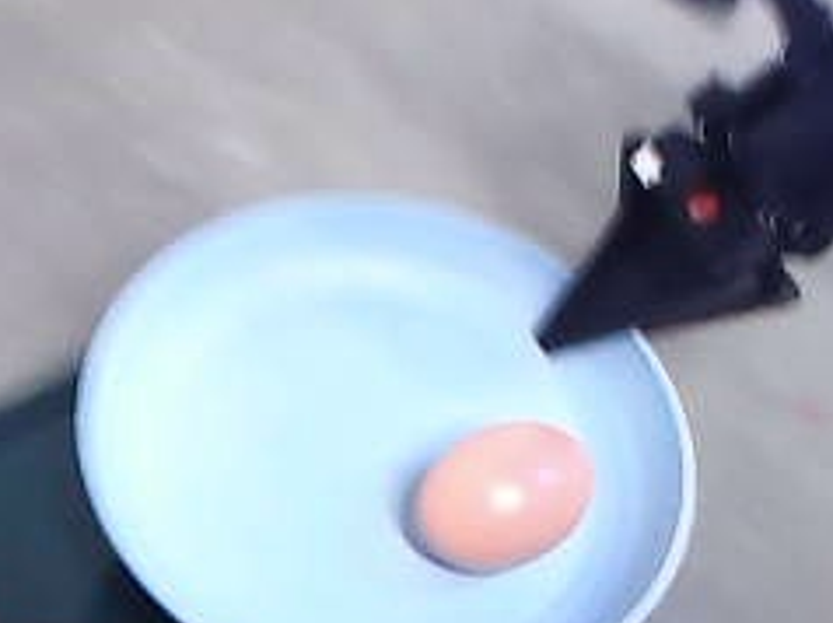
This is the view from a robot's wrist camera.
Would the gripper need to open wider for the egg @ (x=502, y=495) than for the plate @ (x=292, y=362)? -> No
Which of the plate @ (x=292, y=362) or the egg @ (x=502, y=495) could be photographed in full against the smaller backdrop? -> The egg
